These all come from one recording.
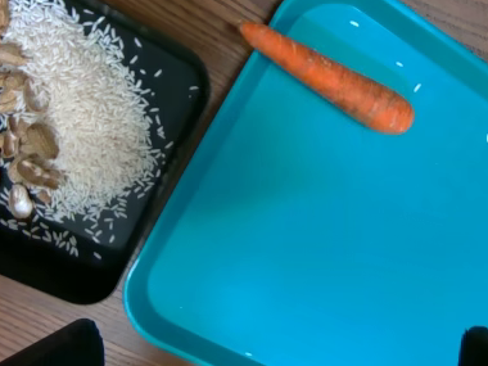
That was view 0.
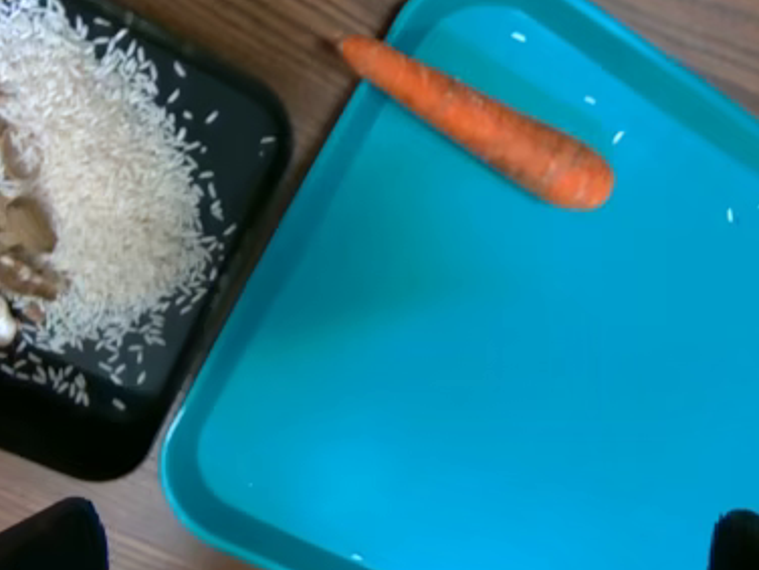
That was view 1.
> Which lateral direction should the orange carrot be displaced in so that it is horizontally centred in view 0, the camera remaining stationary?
Left
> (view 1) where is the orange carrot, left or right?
Right
